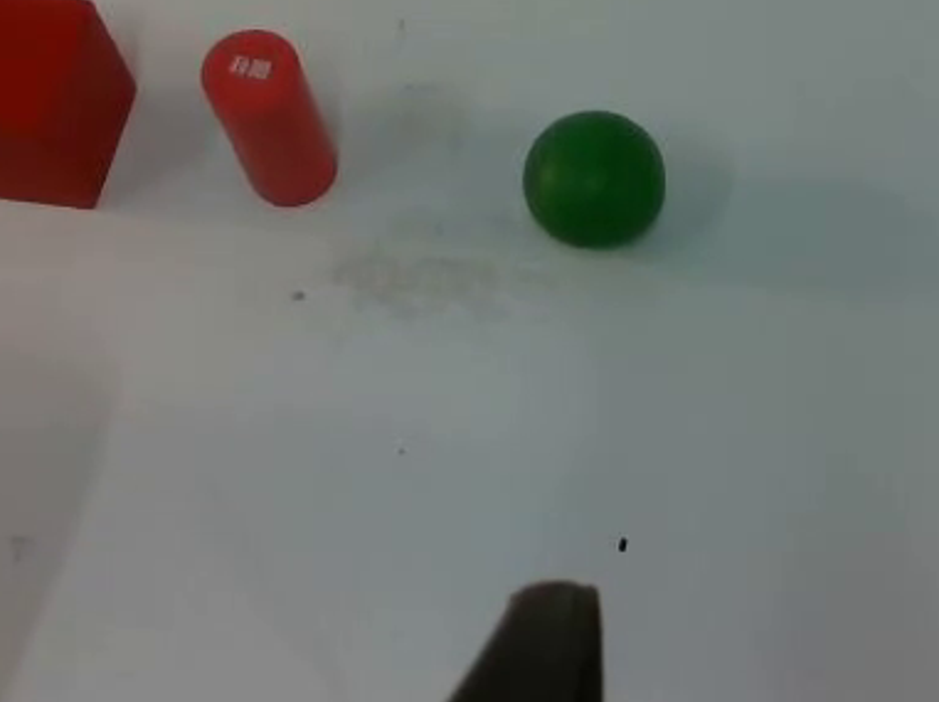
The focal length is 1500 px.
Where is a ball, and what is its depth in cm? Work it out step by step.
Position in the image: (597, 178)
Endpoints: (523, 181), (664, 181)
Span in the image = 664 - 523 = 141 px
Real span ≈ 4.4 cm
Distance = focal length × real span / span in the image = 1500 × 4.4 / 141 = 46.8 cm
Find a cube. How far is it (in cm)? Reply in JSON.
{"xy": [13, 99], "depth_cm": 45.1}
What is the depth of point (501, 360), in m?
0.467
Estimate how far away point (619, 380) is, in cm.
46.4
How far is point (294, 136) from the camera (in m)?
0.459
